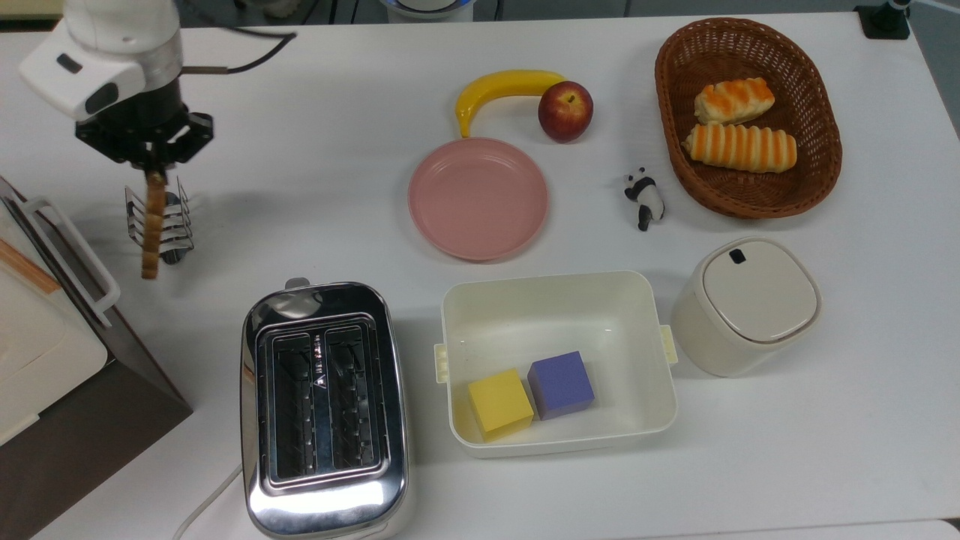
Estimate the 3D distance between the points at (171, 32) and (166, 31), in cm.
0.7
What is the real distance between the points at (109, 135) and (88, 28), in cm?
18.1
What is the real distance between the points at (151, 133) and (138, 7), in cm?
18.7
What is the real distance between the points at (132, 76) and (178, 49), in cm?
4.9
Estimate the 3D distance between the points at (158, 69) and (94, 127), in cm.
13.8
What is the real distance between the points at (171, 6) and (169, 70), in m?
0.056
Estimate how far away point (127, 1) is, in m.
0.505
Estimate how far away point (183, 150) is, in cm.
70.7
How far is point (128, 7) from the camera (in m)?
0.510
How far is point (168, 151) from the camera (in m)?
0.695
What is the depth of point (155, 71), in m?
0.574
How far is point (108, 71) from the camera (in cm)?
54.3
